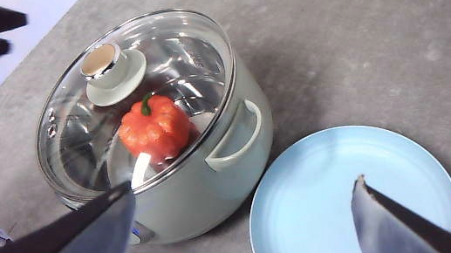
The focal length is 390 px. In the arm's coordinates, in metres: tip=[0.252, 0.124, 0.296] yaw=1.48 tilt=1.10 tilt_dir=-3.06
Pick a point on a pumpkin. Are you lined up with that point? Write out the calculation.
Pumpkin: pixel (156, 127)
Going straight down, the gripper lands: below the image
Error right in the image ≈ -0.160 m
Error up in the image ≈ 0.199 m
Image right, in the arm's axes = (cos(yaw), sin(yaw)) = (cos(1.48), sin(1.48)) = (0.091, 0.996)
Image up, in the arm's axes = (-sin(yaw), cos(yaw)) = (-0.996, 0.091)
Move = error right · image right + error up · image up = -0.160 · (0.091, 0.996) + 0.199 · (-0.996, 0.091) = (-0.213, -0.141) m
Goal = tip + move = (0.252, 0.124) + (-0.213, -0.141) = (0.039, -0.017) m
Distance to move = √((-0.213)² + (-0.141)²) = 0.255 m
Lined up (within 0.02 m)? 0.255 ≥ 0.02, so no
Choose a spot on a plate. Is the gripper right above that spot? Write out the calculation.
Plate: pixel (342, 248)
Going straight down, the gripper lands: below the image
Error right in the image ≈ 0.010 m
Error up in the image ≈ 0.083 m
Image right, in the arm's axes = (cos(yaw), sin(yaw)) = (cos(1.48), sin(1.48)) = (0.091, 0.996)
Image up, in the arm's axes = (-sin(yaw), cos(yaw)) = (-0.996, 0.091)
Move = error right · image right + error up · image up = 0.010 · (0.091, 0.996) + 0.083 · (-0.996, 0.091) = (-0.082, 0.018) m
Goal = tip + move = (0.252, 0.124) + (-0.082, 0.018) = (0.170, 0.142) m
Distance to move = √((-0.082)² + 0.018²) = 0.084 m
Lined up (within 0.02 m)? 0.084 ≥ 0.02, so no
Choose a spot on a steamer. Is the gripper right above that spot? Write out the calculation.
Steamer: pixel (221, 169)
Going straight down, the gripper lands: below the image
Error right in the image ≈ -0.082 m
Error up in the image ≈ 0.133 m
Image right, in the arm's axes = (cos(yaw), sin(yaw)) = (cos(1.48), sin(1.48)) = (0.091, 0.996)
Image up, in the arm's axes = (-sin(yaw), cos(yaw)) = (-0.996, 0.091)
Move = error right · image right + error up · image up = -0.082 · (0.091, 0.996) + 0.133 · (-0.996, 0.091) = (-0.140, -0.070) m
Goal = tip + move = (0.252, 0.124) + (-0.140, -0.070) = (0.112, 0.054) m
Distance to move = √((-0.140)² + (-0.070)²) = 0.157 m
Lined up (within 0.02 m)? 0.157 ≥ 0.02, so no
